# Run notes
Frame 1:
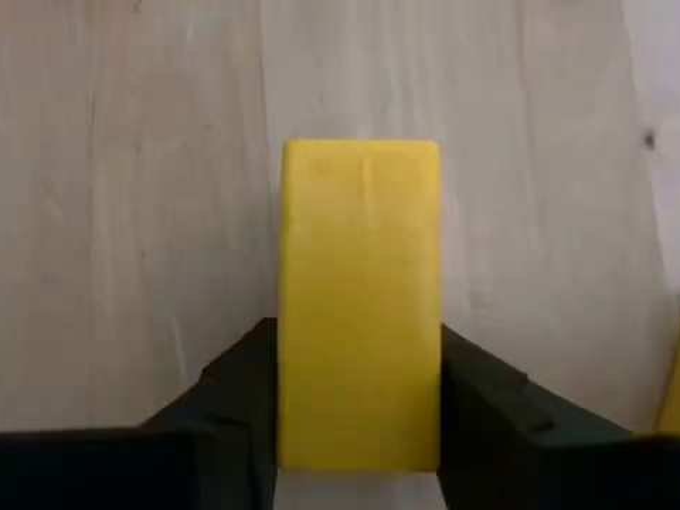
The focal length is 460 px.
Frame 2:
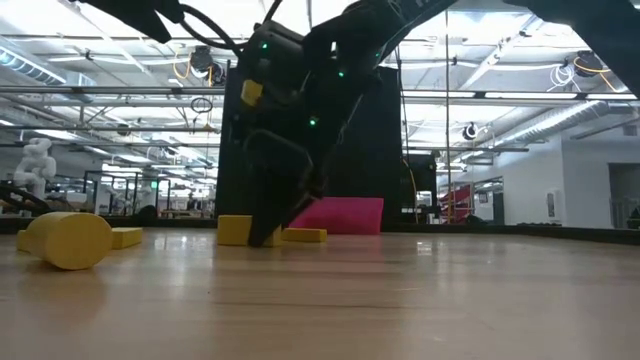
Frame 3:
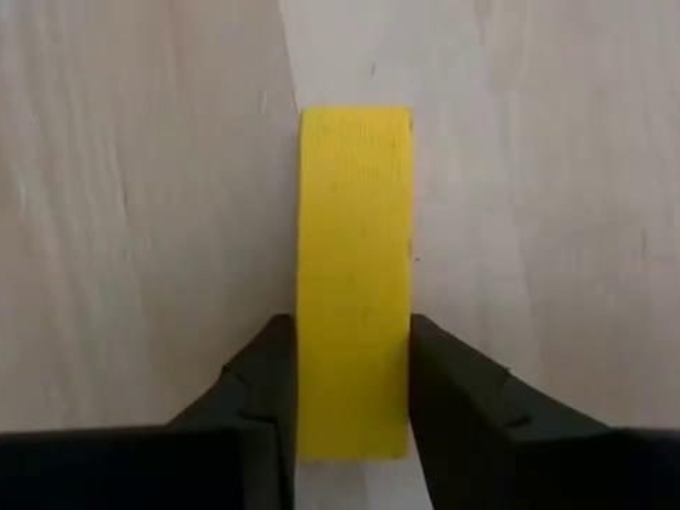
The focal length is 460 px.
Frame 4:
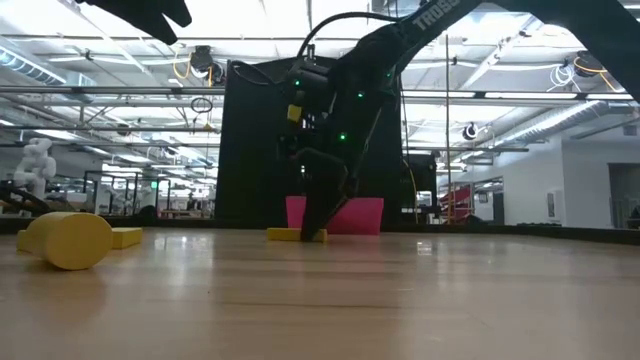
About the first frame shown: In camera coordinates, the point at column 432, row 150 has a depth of 8.2 cm.
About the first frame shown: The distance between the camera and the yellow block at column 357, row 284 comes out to 7.8 cm.
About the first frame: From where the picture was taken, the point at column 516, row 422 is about 6.5 cm away.
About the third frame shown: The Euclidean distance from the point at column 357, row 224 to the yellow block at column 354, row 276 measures 1.0 cm.
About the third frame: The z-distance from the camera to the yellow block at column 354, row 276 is 9.0 cm.
